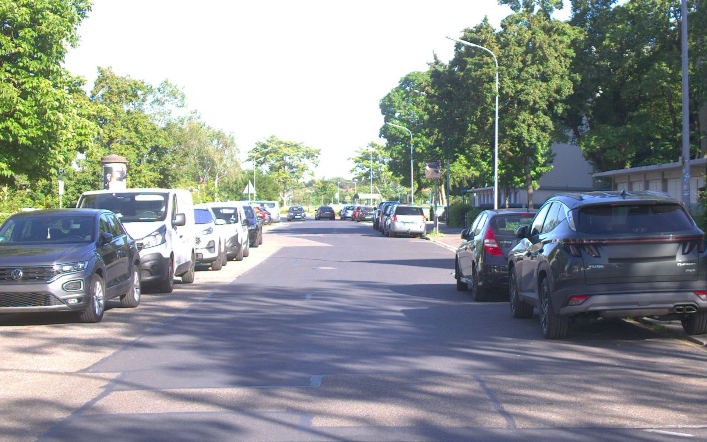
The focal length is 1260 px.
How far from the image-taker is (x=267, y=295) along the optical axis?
22.2m

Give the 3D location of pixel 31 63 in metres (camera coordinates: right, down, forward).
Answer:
(-7.09, -3.38, 28.03)

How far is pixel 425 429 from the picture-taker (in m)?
8.88

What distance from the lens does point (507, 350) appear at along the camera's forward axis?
13.7 m

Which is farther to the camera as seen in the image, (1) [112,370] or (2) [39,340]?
(2) [39,340]

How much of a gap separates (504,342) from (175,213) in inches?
416

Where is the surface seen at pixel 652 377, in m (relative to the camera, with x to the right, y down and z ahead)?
(2.79, 1.48, 11.70)

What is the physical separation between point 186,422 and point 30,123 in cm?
2110

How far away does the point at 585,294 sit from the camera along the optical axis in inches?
531

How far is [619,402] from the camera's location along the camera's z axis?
1008 cm

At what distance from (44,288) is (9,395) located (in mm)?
5645

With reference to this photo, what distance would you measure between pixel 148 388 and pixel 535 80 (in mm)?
47793

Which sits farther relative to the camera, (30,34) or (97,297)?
(30,34)

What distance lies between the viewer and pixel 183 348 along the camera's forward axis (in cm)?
1394

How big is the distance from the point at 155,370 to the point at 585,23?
5361 centimetres

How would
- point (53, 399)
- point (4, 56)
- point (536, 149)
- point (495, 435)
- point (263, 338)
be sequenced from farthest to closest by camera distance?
point (536, 149), point (4, 56), point (263, 338), point (53, 399), point (495, 435)

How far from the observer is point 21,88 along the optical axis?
2697cm

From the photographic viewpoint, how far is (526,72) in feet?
187

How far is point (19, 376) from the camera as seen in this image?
39.4 ft

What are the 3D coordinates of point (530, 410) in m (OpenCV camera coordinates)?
(1.39, 1.49, 9.73)

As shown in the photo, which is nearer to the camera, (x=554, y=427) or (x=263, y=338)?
(x=554, y=427)

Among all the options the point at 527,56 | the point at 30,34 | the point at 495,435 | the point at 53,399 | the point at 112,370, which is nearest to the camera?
the point at 495,435

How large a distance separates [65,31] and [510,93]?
3642 cm
